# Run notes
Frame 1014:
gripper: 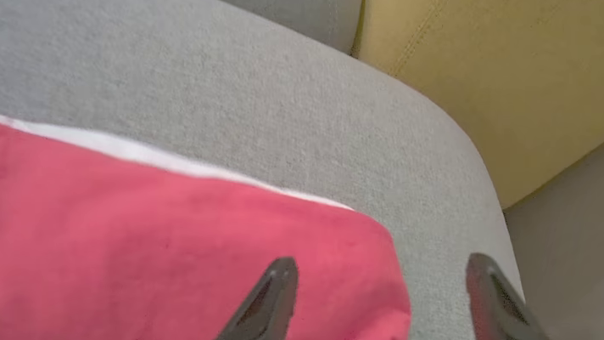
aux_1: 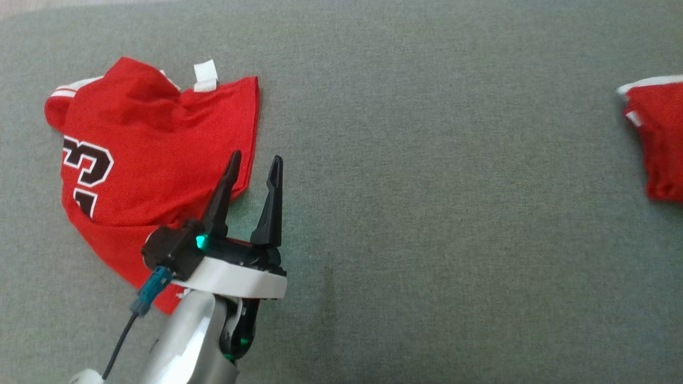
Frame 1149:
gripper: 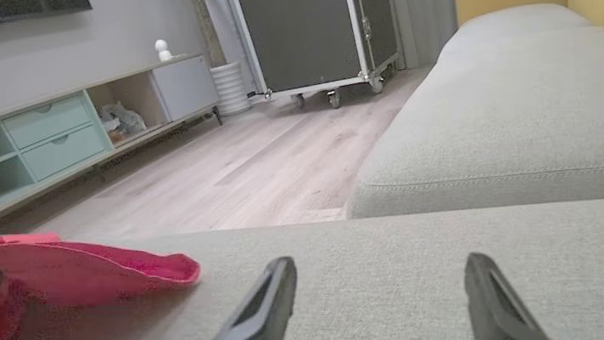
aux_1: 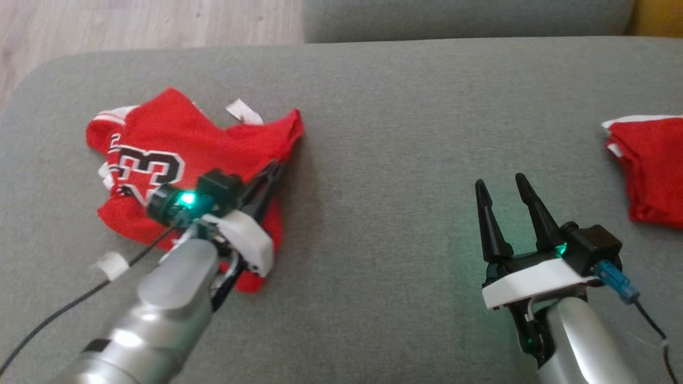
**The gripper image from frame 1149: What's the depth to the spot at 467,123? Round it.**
Around 61 cm.

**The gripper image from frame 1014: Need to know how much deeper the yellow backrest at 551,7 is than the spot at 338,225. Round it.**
Around 18 cm.

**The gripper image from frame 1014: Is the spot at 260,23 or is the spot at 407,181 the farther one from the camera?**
The spot at 260,23.

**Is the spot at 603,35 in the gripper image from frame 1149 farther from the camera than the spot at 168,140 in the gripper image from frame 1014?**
Yes.

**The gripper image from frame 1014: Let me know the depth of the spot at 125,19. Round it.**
Around 24 cm.

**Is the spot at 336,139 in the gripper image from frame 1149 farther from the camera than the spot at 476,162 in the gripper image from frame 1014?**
Yes.

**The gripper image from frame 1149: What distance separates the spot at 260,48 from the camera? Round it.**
Around 279 cm.

